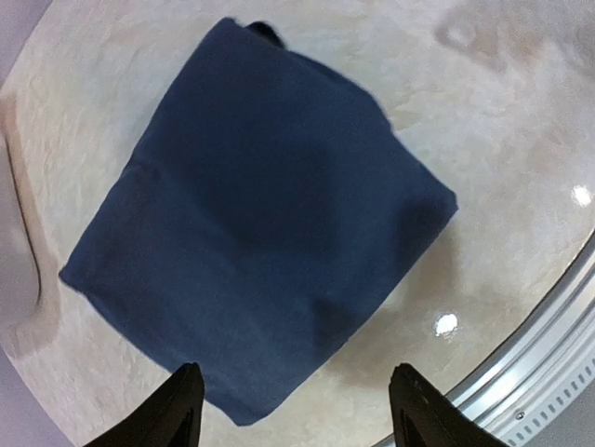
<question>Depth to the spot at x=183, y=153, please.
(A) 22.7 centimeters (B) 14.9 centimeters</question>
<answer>(A)</answer>
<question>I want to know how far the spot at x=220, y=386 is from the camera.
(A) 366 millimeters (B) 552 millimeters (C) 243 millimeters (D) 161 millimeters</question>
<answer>(C)</answer>
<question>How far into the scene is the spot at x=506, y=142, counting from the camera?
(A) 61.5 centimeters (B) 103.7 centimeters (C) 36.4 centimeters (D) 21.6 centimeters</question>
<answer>(D)</answer>
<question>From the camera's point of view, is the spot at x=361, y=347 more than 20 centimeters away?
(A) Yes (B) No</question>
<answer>(A)</answer>
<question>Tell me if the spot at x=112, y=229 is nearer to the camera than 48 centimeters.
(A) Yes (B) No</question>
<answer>(A)</answer>
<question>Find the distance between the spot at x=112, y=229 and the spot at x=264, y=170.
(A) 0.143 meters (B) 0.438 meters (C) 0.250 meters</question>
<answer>(A)</answer>
